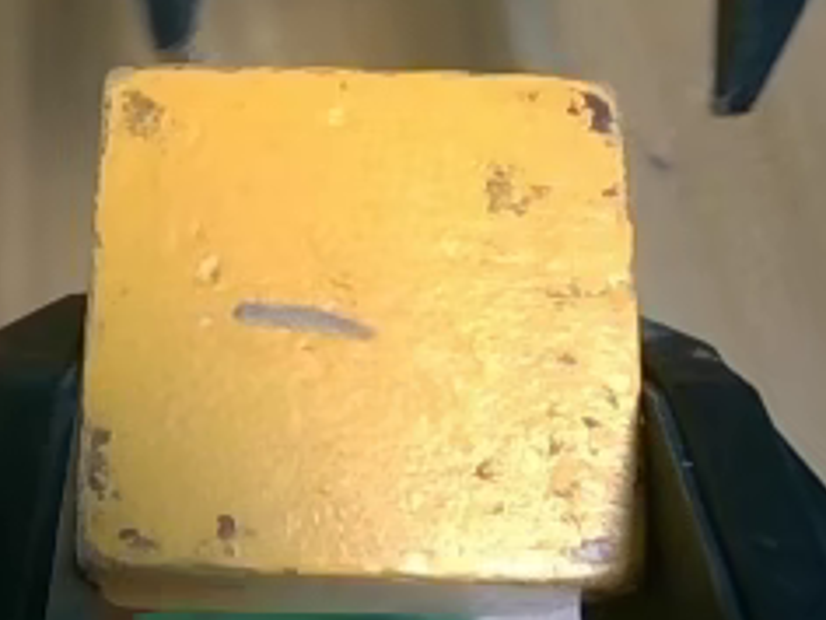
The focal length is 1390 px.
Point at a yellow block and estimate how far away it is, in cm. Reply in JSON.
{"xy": [365, 366], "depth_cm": 10.1}
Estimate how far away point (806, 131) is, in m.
0.279
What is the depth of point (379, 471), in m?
0.098
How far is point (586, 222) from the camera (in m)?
0.105
